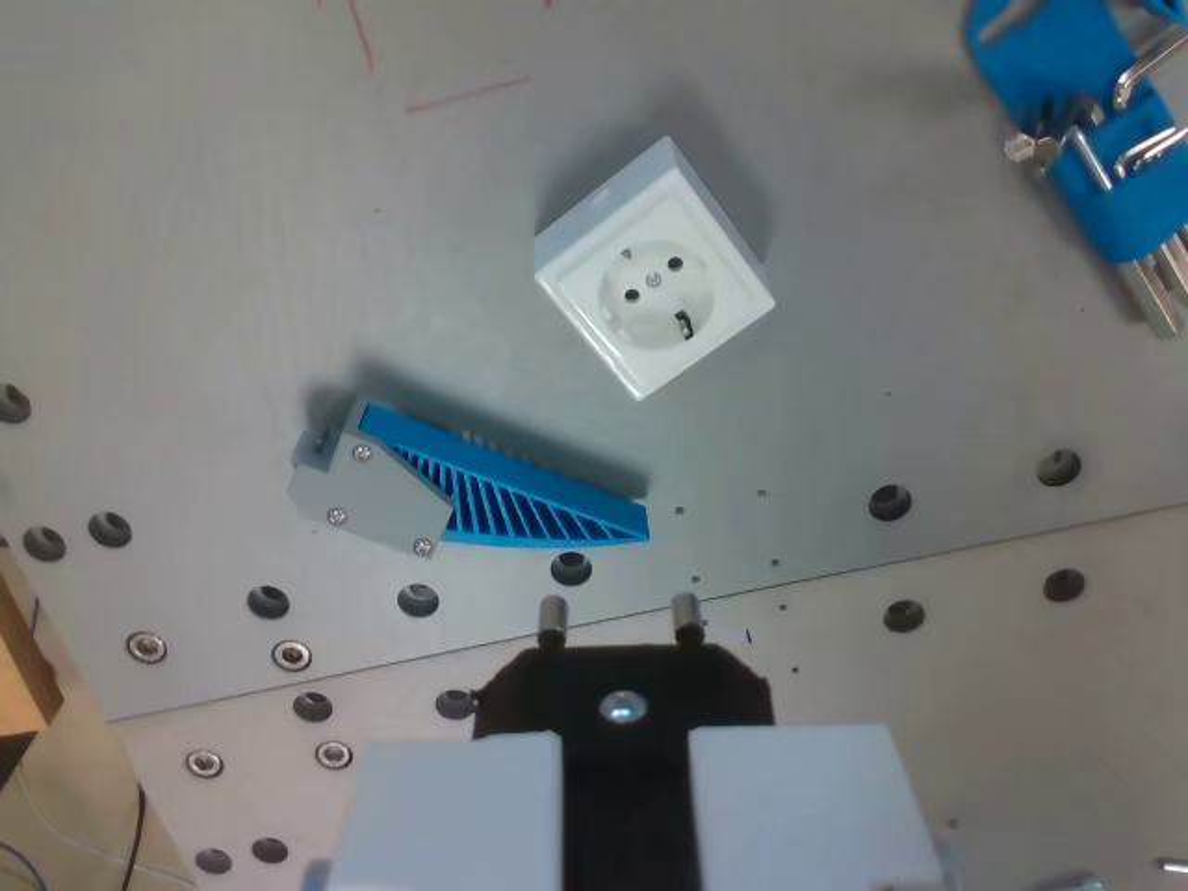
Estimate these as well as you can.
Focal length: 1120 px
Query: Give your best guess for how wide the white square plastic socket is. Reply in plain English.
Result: The white square plastic socket: about 6.1 cm.
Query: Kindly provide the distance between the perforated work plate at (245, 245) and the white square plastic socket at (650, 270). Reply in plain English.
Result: About 15.2 cm.
